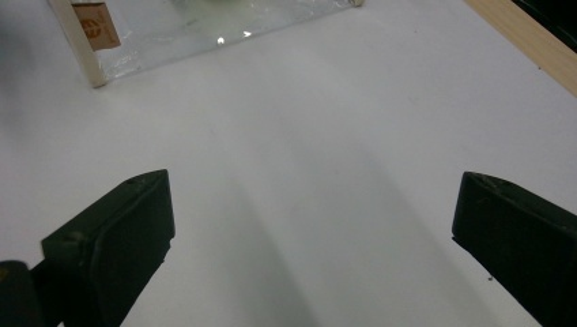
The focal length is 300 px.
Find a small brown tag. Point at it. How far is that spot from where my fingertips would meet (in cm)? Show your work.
Where the fingertips would meet: pixel (311, 185), depth ≈ 11.2 cm
Small brown tag: pixel (93, 14), depth ≈ 17.5 cm
Ahead = object depth - fingertip depth = 17.5 - 11.2 = 6.3 cm
Right of the fingertips ≈ -12.5 cm
Down from the fingertips ≈ -9.8 cm
Distance = sqrt(ahead^2 + right^2 + down^2) = sqrt(6.3^2 + (-12.5)^2 + (-9.8)^2) = 17.1 cm
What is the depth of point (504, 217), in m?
0.07
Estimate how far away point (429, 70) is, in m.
0.26
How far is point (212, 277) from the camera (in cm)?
16.5
